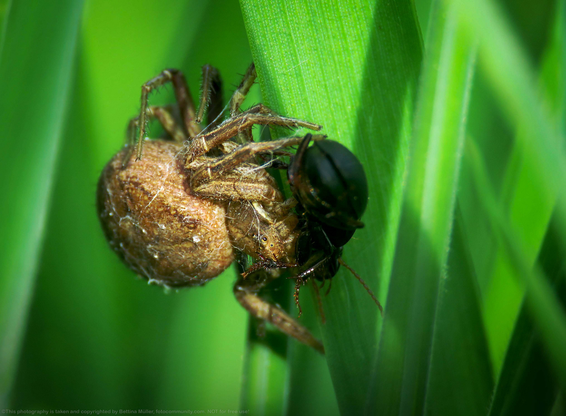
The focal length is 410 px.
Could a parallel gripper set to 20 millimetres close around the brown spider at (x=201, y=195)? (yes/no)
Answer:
Yes
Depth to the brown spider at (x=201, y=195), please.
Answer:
The brown spider at (x=201, y=195) sits 15 millimetres from the camera.
